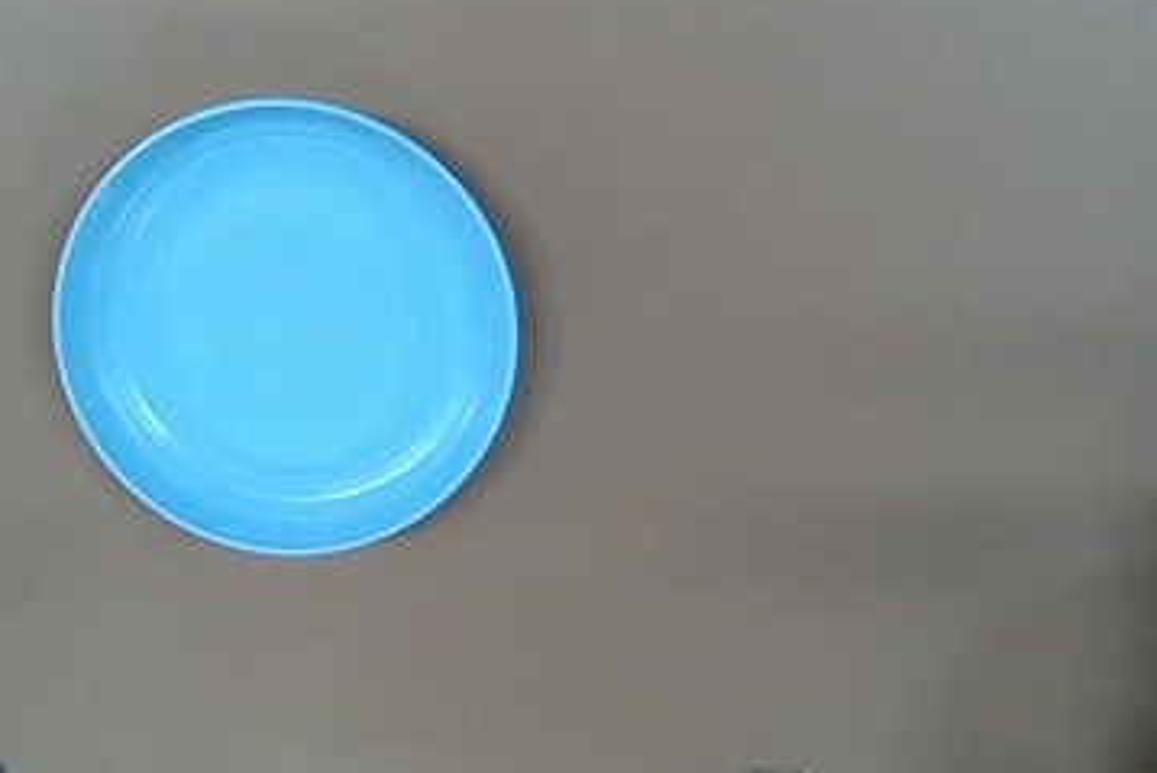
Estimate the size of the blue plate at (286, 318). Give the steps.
Real size ≈ 20.0 cm
Opposite edges: (56, 326), (515, 326)
Apparent size = 515 − 56 = 459 px
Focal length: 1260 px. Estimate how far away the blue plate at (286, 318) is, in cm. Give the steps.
Depth = focal length × real size ÷ apparent size = 1260 × 20.0 ÷ 459 = 54.9 cm
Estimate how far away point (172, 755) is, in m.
0.609
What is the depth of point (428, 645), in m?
0.589
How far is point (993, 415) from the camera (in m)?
0.552
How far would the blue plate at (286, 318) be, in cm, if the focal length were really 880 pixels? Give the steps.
Depth = focal length × real size ÷ apparent size = 880 × 20.0 ÷ 459 = 38.3 cm
